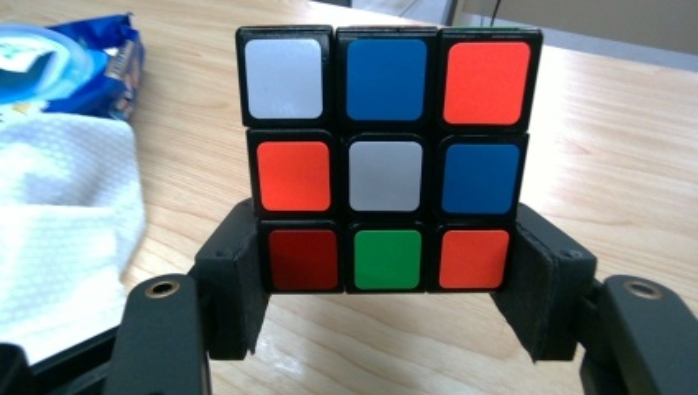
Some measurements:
From the camera's view, to catch the wipe at (56, 231) before it topples sideways into the cube at (387, 148), put the support on its left or right side?
a. right b. left
a
If a printed copy of the photo were rotated by 180 degrees twice, where would the wipe at (56, 231) be, right or left?
a. right b. left
b
If the wipe at (56, 231) and the cube at (387, 148) were lined up directly in front of the lens without changing how far each is from it, which would be at least partly hidden, the cube at (387, 148) or the wipe at (56, 231)?
a. the cube b. the wipe
b
If the robot must leave behind whichever item appears nearer the top of the photo, which of the cube at (387, 148) or the wipe at (56, 231) does it take?
a. the wipe b. the cube
a
